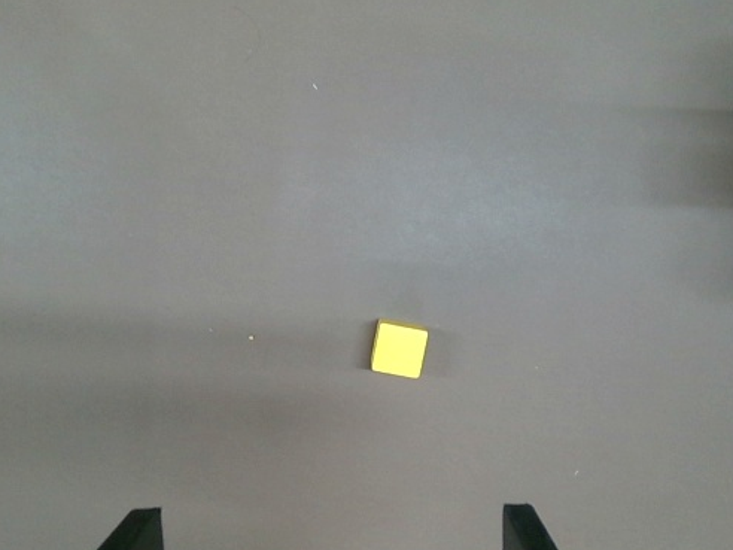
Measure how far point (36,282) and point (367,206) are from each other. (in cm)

36.9 cm.

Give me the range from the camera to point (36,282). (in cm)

62.7 cm.

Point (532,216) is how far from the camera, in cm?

61.9 cm.

